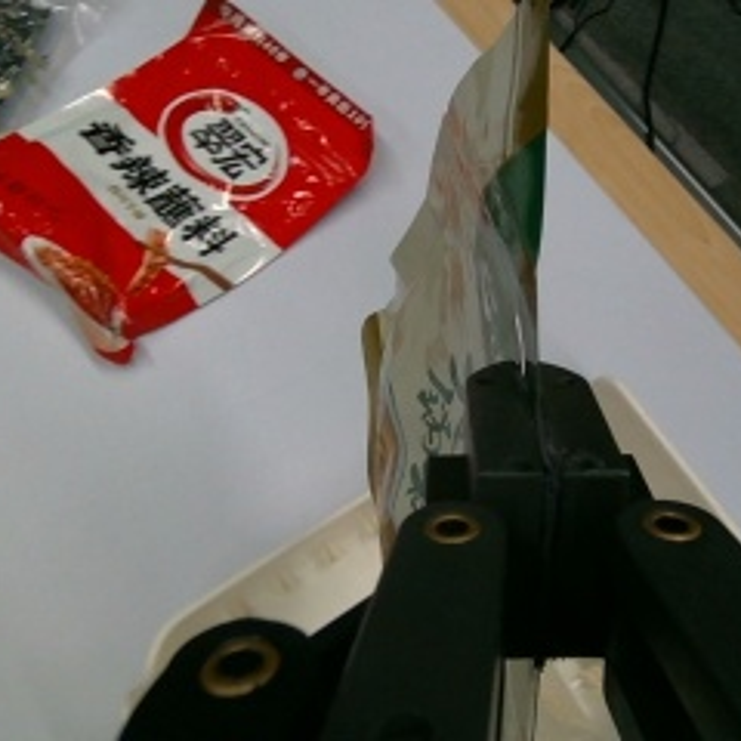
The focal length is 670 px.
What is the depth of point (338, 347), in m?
0.382
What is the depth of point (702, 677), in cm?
5.5
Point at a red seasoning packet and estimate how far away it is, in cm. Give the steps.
Pixel: (149, 192)
Endpoints: (19, 264), (307, 67)
Apparent span = sqrt((307 - 19)**2 + (264 - 67)**2) = 349 px
True span ~ 20.6 cm
Distance from the camera = focal length * true span / apparent span = 670 * 20.6 / 349 = 39.5 cm
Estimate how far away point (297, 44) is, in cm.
45.8
